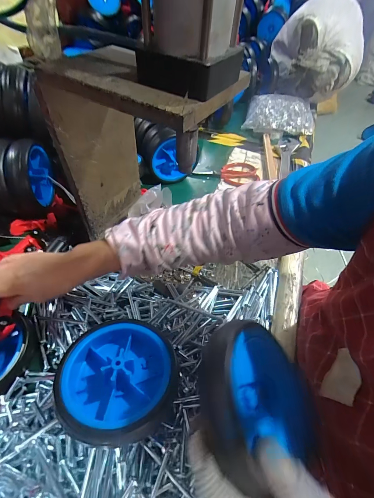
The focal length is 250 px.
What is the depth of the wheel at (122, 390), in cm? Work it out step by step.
Edges: (115, 321), (115, 446)
Real size ~ 14.6 cm
Apparent size = 446 - 321 = 125 px
Distance = focal length * real size / apparent size = 250 * 14.6 / 125 = 29.2 cm
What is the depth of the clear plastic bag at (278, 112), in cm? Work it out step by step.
Edges: (245, 116), (314, 120)
Real size ~ 23.8 cm
Apparent size = sqrt((314 - 245)**2 + (120 - 116)**2) = 69 px
Distance = focal length * real size / apparent size = 250 * 23.8 / 69 = 86.2 cm
